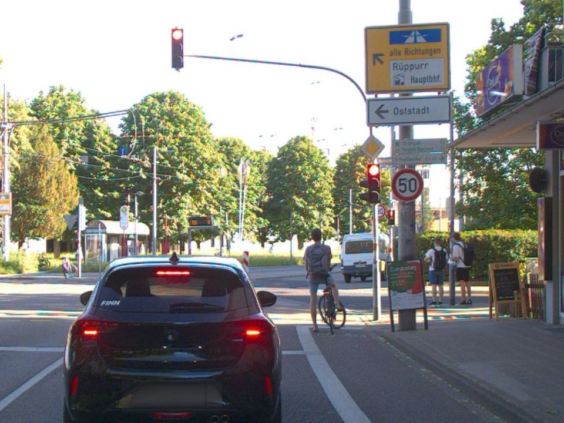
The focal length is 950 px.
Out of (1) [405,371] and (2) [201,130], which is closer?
(1) [405,371]

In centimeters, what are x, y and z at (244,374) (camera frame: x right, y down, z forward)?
(-28, 114, 694)

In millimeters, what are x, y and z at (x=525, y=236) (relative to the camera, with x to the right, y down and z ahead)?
(9335, 937, 37309)

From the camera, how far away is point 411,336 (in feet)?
51.2

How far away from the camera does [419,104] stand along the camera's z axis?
17.8 m

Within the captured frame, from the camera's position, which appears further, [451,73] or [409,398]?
[451,73]

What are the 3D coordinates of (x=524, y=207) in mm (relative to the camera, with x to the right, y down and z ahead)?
(9944, -129, 39938)

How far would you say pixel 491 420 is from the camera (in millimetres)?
8783

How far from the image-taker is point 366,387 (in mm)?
10593

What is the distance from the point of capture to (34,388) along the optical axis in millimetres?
10085

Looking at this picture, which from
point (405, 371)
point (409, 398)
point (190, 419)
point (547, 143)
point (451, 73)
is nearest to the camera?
point (190, 419)

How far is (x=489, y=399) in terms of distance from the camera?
9.64 m

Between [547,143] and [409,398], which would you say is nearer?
[409,398]

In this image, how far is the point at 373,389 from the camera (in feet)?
34.7

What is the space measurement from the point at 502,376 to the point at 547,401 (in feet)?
5.19

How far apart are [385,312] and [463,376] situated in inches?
480

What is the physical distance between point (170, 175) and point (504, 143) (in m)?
58.1

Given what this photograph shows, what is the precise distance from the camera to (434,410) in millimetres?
9225

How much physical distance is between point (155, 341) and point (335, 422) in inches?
91.3

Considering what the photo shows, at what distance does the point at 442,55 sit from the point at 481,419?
10.3 meters

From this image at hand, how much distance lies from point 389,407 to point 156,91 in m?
70.1

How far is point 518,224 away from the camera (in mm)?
42606

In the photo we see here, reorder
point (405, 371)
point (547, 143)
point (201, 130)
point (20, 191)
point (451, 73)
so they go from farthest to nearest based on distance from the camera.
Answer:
point (201, 130) > point (20, 191) > point (451, 73) > point (547, 143) > point (405, 371)
